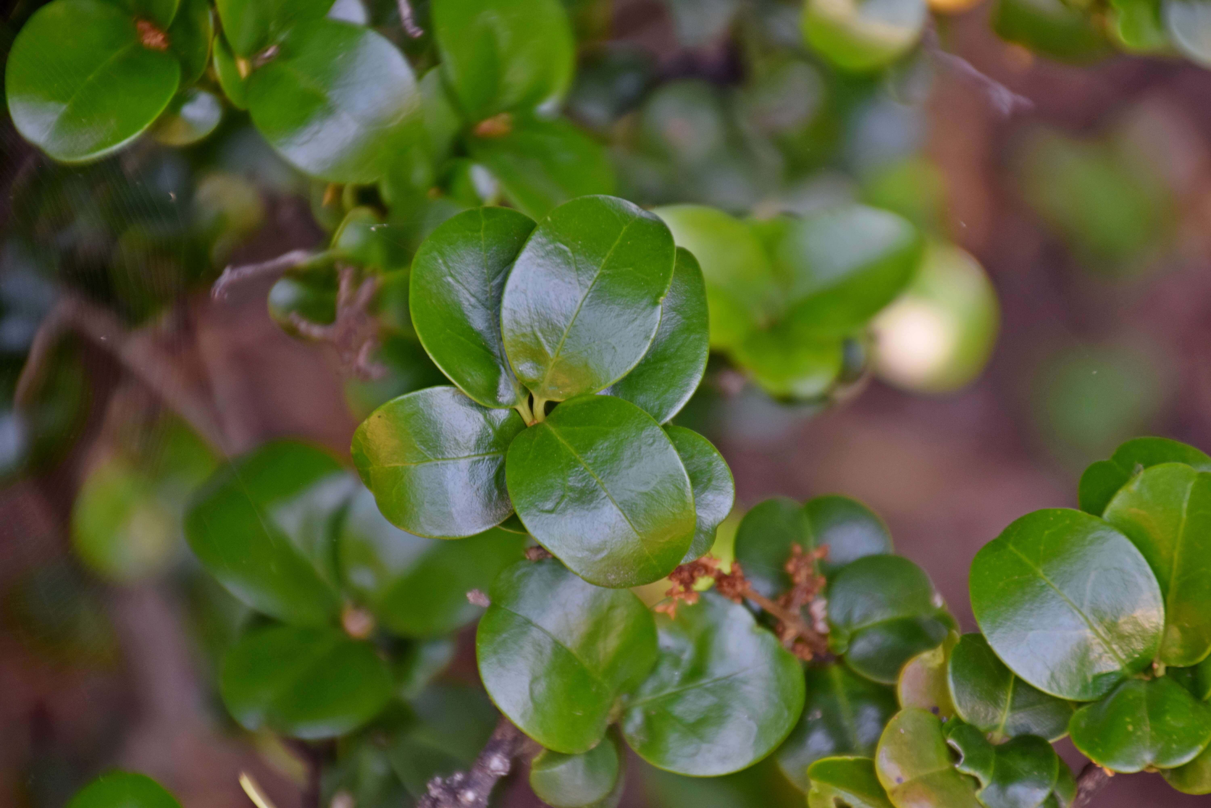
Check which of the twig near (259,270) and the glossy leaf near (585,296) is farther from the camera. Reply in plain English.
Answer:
It's the twig.
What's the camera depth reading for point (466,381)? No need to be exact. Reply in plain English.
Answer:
I'd say 125 millimeters.
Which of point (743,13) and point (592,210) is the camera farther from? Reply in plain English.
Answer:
Point (743,13) lies farther out.
